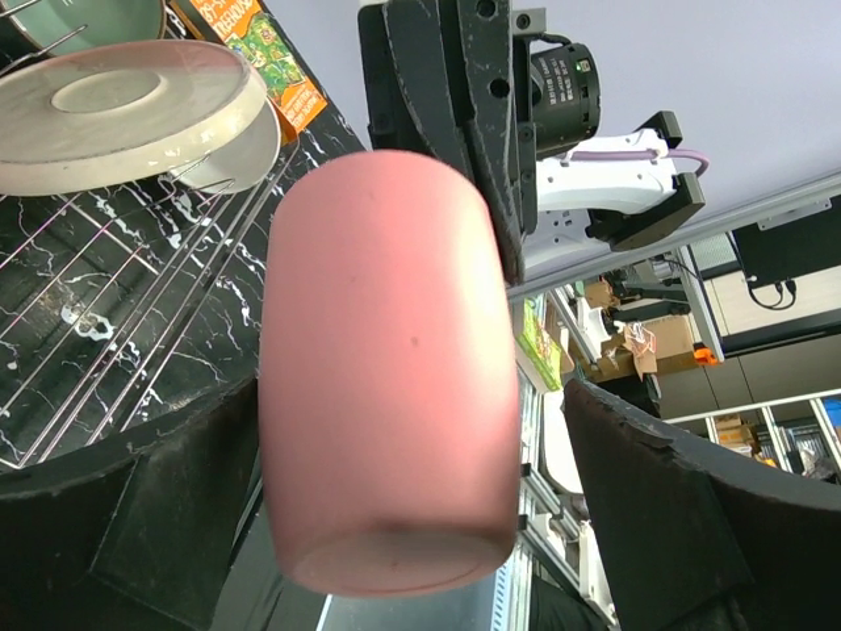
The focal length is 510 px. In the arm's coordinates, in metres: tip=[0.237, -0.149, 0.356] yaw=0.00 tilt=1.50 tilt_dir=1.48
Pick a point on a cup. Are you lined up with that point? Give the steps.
Cup: at (386, 356)
Spot straight below the gripper: left of the image
Gap right in the image ≈ -0.037 m (measured in the arm's xy plane; from this camera angle, the point appears right of the landing spot)
Gap up in the image ≈ -0.014 m
Image right, in the arm's axes = (cos(yaw), sin(yaw)) = (cos(0.00), sin(0.00)) = (1.000, 0.000)
Image up, in the arm's axes = (-sin(yaw), cos(yaw)) = (0.000, 1.000)
Move = gap right × image right + gap up × image up = -0.037 × (1.000, 0.000) + (-0.014) × (0.000, 1.000) = (-0.037, -0.014) m
Target = tip + move = (0.237, -0.149) + (-0.037, -0.014) = (0.200, -0.163) m
Length of the move = √((-0.037)² + (-0.014)²) = 0.040 m
Lined up (within 0.02 m)? 0.040 ≥ 0.02, so no
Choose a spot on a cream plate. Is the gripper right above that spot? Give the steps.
Cream plate: at (125, 105)
Spot straight below the gripper: left of the image
Gap right in the image ≈ -0.063 m (measured in the arm's xy plane; from this camera angle, the point appears right of the landing spot)
Gap up in the image ≈ 0.233 m
Image right, in the arm's axes = (cos(yaw), sin(yaw)) = (cos(0.00), sin(0.00)) = (1.000, 0.000)
Image up, in the arm's axes = (-sin(yaw), cos(yaw)) = (0.000, 1.000)
Move = gap right × image right + gap up × image up = -0.063 × (1.000, 0.000) + 0.233 × (0.000, 1.000) = (-0.063, 0.233) m
Target = tip + move = (0.237, -0.149) + (-0.063, 0.233) = (0.174, 0.084) m
Length of the move = √((-0.063)² + 0.233²) = 0.241 m
Lined up (within 0.02 m)? 0.241 ≥ 0.02, so no
